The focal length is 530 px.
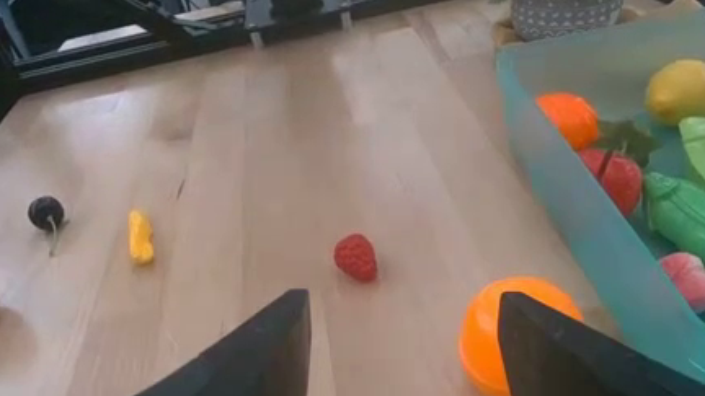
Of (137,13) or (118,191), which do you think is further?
(137,13)

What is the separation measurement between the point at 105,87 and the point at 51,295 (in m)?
0.35

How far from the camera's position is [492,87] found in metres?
0.46

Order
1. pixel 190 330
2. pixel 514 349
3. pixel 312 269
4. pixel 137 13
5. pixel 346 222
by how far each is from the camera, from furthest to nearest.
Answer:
pixel 137 13, pixel 346 222, pixel 312 269, pixel 190 330, pixel 514 349

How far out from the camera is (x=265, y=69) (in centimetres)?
58.0

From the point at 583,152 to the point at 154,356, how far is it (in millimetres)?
269

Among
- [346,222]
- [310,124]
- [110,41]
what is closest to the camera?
[346,222]

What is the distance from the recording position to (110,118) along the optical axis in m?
0.55

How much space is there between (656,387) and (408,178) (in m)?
0.32

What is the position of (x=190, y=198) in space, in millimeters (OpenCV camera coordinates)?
(-124, 0, 406)

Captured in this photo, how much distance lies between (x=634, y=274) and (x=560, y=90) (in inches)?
7.41

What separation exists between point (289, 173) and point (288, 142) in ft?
0.16

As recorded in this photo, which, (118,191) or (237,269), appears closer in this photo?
(237,269)

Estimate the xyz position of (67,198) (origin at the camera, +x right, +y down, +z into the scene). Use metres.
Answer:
(-0.234, 0.000, 0.436)

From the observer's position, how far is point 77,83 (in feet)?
2.12

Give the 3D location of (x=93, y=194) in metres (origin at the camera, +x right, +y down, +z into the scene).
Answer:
(-0.212, -0.002, 0.434)

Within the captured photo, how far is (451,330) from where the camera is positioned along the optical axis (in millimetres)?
268

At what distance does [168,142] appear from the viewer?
485 millimetres

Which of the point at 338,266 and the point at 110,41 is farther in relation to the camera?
the point at 110,41

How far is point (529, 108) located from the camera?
31.0 cm

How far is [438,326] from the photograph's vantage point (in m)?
0.27

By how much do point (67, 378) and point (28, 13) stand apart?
88.43 inches

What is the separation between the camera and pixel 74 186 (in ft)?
1.48
